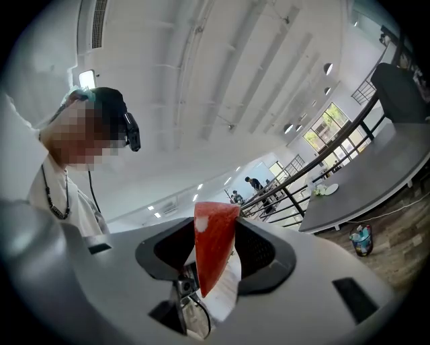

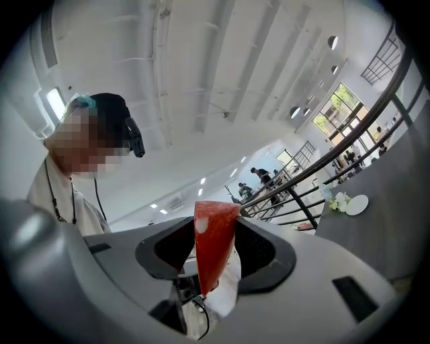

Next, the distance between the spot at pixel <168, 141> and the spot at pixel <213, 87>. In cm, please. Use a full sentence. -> The segment joining the spot at pixel <168, 141> and the spot at pixel <213, 87> has a length of 179 cm.
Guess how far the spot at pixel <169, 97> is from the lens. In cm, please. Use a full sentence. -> The distance between the lens and the spot at pixel <169, 97> is 166 cm.
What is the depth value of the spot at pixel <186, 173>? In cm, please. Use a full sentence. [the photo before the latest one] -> The depth of the spot at pixel <186, 173> is 271 cm.
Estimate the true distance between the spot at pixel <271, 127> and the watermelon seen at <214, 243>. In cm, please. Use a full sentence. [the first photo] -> The distance of the spot at pixel <271, 127> from the watermelon seen at <214, 243> is about 659 cm.
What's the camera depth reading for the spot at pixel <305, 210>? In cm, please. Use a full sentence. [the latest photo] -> The spot at pixel <305, 210> is at a depth of 97 cm.
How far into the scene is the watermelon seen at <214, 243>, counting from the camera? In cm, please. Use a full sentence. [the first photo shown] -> Relative to the camera, the watermelon seen at <214, 243> sits at a depth of 10 cm.
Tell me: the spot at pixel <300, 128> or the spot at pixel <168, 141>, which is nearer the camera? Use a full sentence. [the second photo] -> From the camera's viewpoint, the closer of the spot at pixel <300, 128> and the spot at pixel <168, 141> is the spot at pixel <168, 141>.
